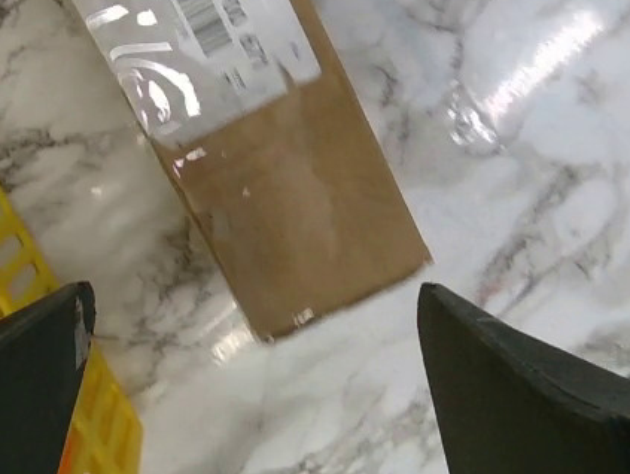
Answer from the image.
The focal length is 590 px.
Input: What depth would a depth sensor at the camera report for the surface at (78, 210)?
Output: 27.8 centimeters.
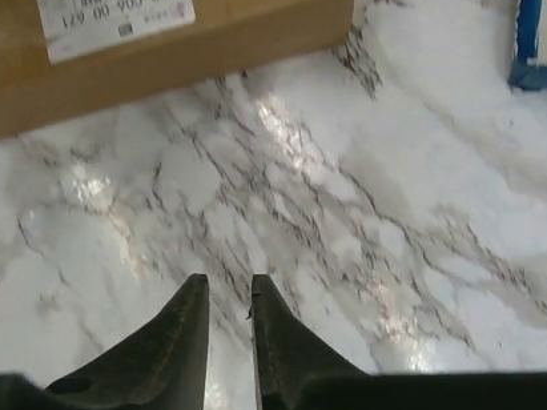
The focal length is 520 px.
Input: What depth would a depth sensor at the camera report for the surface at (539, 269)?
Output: 30.0 centimeters.
